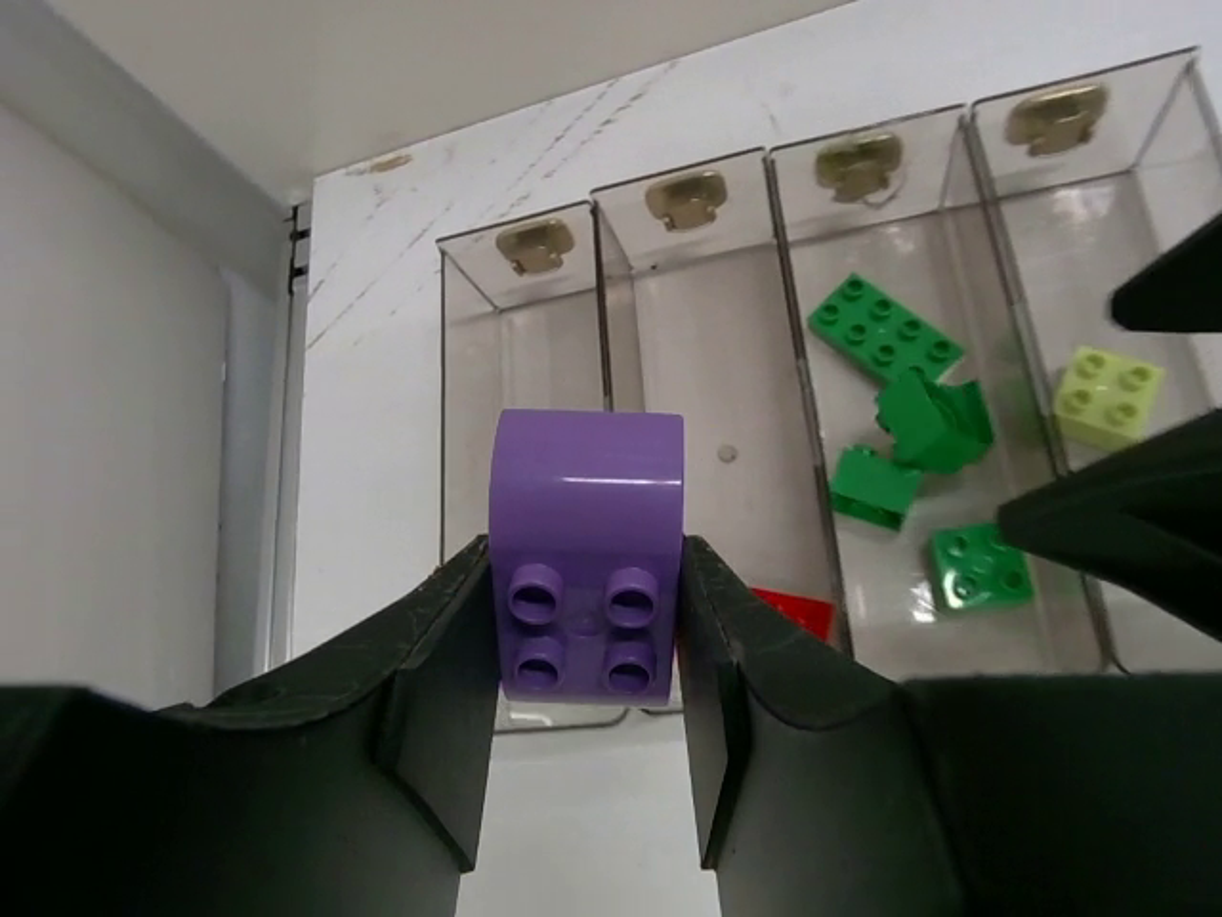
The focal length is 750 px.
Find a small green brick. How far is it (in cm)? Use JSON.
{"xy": [982, 572], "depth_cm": 28.2}
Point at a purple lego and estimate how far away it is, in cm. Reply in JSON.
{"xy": [587, 482], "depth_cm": 12.0}
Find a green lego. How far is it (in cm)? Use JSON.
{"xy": [860, 319], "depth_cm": 33.8}
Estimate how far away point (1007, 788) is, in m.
0.030
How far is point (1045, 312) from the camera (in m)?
0.326
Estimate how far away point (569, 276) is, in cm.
38.4
